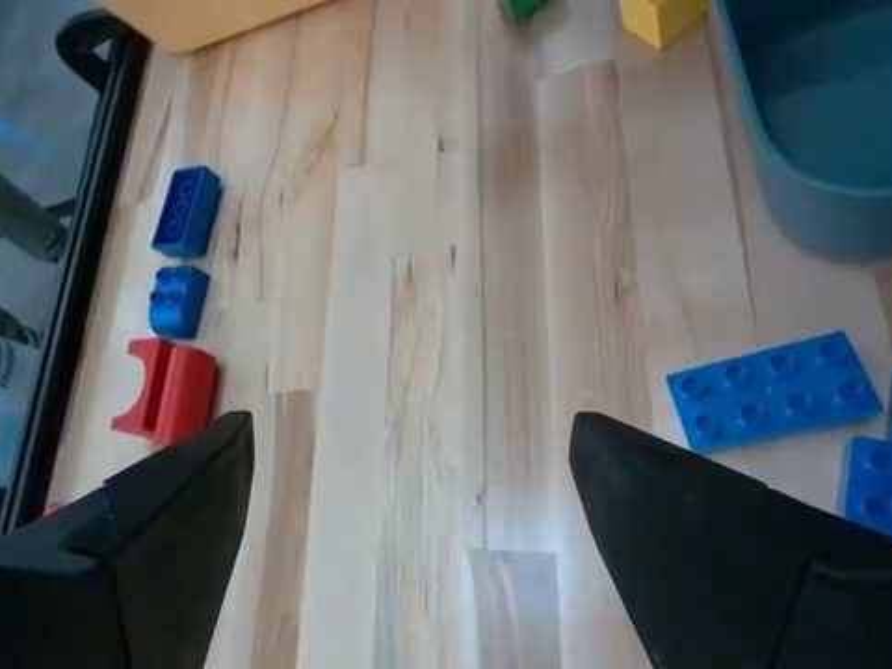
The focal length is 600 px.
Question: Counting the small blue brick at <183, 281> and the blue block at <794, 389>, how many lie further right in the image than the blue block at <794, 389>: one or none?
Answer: None

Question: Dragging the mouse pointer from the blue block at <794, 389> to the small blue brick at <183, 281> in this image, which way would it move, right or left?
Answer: Left

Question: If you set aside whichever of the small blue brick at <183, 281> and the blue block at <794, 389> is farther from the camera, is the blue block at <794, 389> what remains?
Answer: Yes

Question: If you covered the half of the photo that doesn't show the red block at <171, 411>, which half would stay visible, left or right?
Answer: Left

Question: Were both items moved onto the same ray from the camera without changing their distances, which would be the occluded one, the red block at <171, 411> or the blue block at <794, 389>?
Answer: The red block

